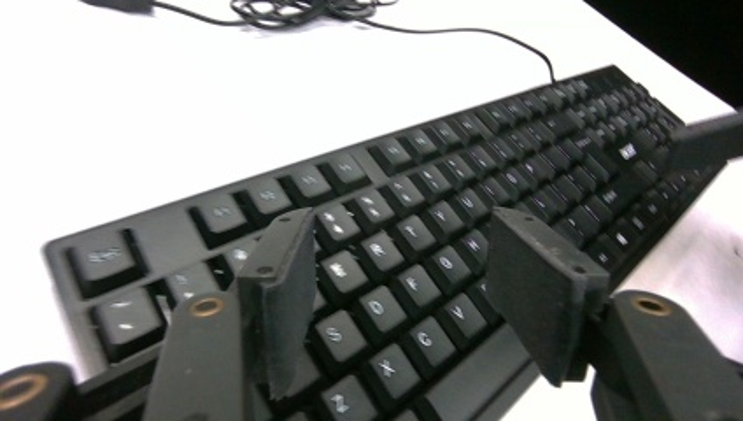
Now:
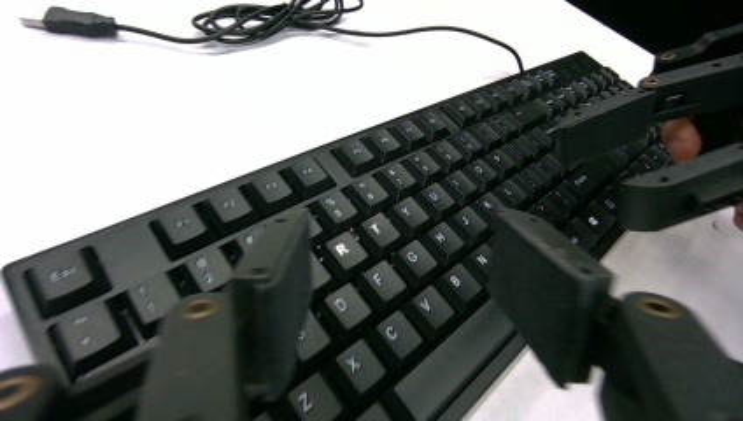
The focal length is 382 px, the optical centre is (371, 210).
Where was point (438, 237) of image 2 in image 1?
[472, 244]
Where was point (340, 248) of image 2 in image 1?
[376, 248]
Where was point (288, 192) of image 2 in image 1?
[325, 187]
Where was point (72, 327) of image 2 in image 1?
[111, 310]
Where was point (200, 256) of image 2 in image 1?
[238, 247]
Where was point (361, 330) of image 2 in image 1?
[394, 334]
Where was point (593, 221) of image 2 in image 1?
[621, 240]
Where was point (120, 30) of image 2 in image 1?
[156, 6]
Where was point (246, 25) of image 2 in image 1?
[282, 11]
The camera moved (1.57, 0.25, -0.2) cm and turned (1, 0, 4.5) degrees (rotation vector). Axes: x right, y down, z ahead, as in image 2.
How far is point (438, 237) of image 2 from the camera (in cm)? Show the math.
In image 1: (472, 244)
Lens distortion: small
Corrected for the turn = (472, 244) rotated by (-1, 0, -4.5) degrees = (475, 243)
Parallax in x = 475 - 438 = 37 px
Pixels from centre = 475 - 371 = 104 px
Depth = (focal length * move right - pixels from centre * move ahead) / parallax = (382 * 1.57 - 104 * (-0.2)) / 37 = (599.74 - (-20.8)) / 37 = 620.54 / 37 = 16.8 cm
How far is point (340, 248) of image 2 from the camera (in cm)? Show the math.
In image 1: (376, 248)
Lens distortion: small
Corrected for the turn = (376, 248) rotated by (-1, 0, -4.5) degrees = (379, 254)
Parallax in x = 379 - 340 = 39 px
Pixels from centre = 379 - 371 = 8 px
Depth = (focal length * move right - pixels from centre * move ahead) / parallax = (382 * 1.57 - 8 * (-0.2)) / 39 = (599.74 - (-1.6)) / 39 = 601.34 / 39 = 15.4 cm
